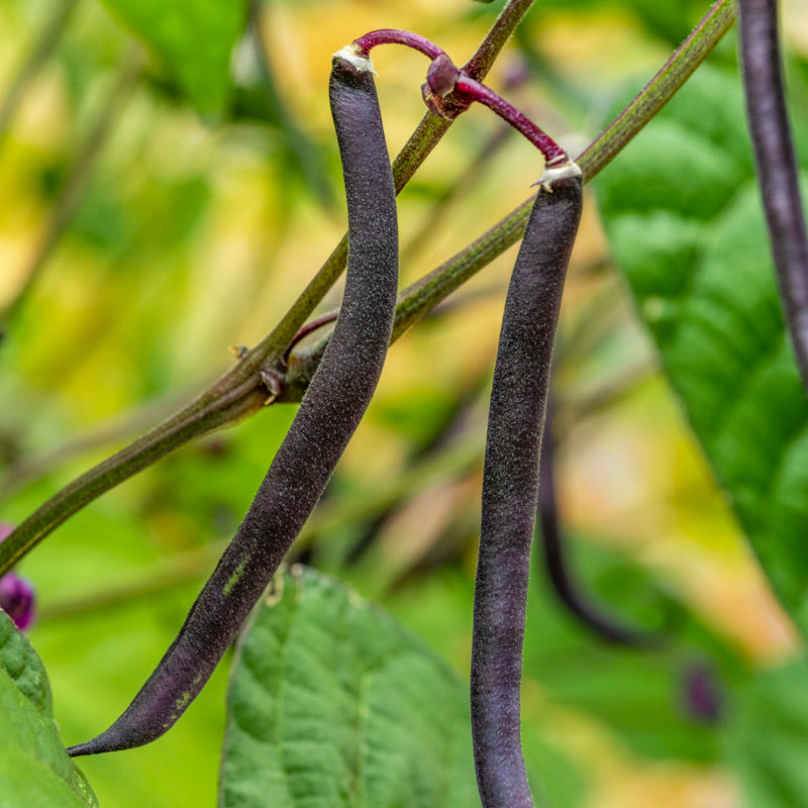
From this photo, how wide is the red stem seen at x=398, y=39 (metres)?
0.002 metres

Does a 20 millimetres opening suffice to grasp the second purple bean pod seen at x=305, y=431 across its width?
Yes

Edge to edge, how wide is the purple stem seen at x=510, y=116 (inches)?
0.1 inches

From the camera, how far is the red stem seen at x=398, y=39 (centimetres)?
26.5 centimetres

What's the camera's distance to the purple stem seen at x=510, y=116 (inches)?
10.2 inches

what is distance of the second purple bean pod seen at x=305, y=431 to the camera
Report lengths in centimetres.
25.0 centimetres

